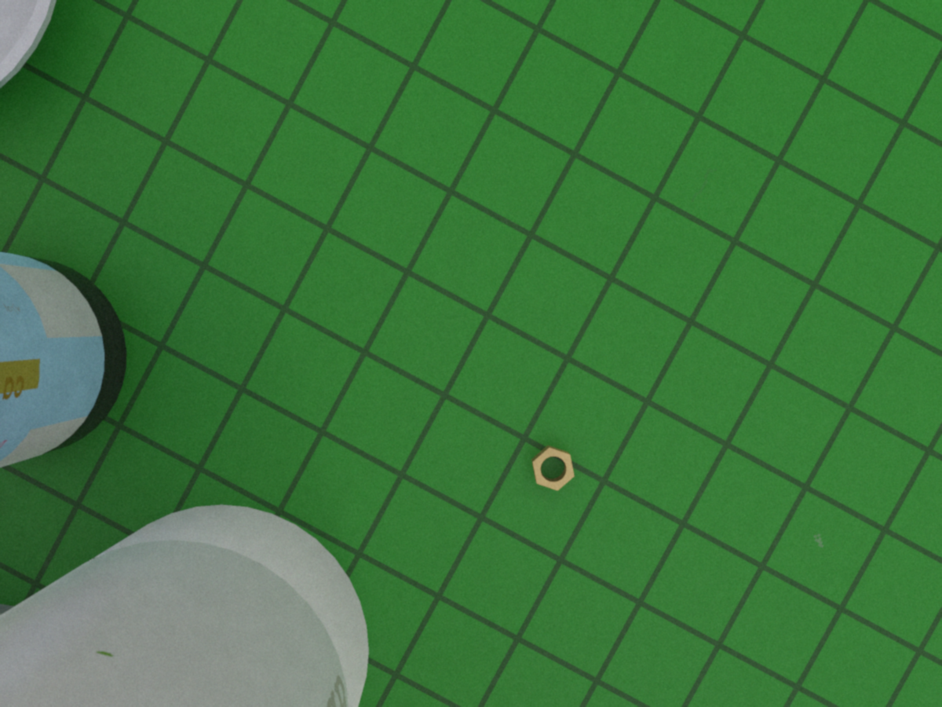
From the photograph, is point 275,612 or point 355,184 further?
point 355,184

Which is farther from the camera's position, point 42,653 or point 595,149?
point 595,149

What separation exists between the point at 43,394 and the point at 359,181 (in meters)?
0.092

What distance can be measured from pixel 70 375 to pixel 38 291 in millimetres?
19

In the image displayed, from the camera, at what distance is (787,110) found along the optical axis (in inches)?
9.47

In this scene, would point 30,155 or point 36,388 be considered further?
point 30,155

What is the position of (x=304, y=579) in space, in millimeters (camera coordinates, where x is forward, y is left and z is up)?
(214, 38, -51)

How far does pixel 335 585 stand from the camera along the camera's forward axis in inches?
9.05

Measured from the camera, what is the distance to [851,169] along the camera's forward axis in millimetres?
241

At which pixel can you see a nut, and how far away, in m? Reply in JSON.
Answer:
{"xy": [556, 481], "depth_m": 0.239}

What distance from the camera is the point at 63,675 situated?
12.9 cm

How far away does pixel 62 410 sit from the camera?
210mm

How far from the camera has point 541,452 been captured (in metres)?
0.240

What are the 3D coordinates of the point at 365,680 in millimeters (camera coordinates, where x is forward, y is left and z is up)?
(245, 27, -85)

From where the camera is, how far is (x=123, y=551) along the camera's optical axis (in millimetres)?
198

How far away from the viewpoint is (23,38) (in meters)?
0.219

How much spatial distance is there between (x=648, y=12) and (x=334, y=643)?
0.171 m

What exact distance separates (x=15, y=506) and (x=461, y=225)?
136 millimetres
